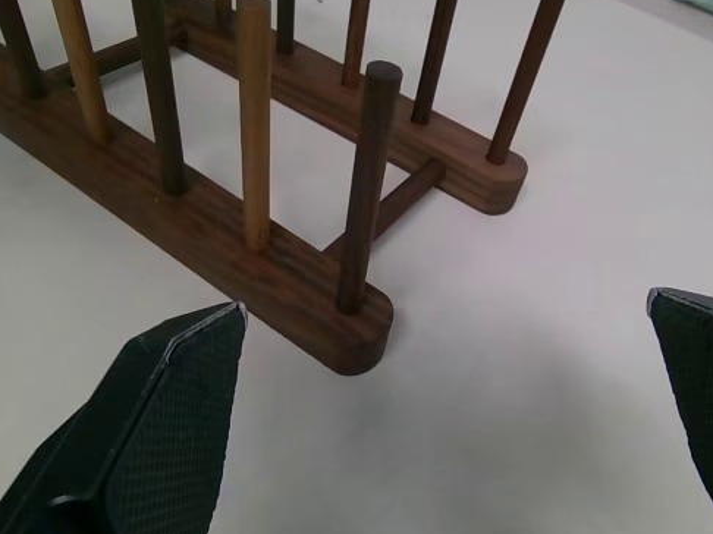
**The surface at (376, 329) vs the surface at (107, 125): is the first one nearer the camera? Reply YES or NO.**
YES

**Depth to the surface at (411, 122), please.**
approximately 25.0cm

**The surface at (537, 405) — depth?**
approximately 17.6cm

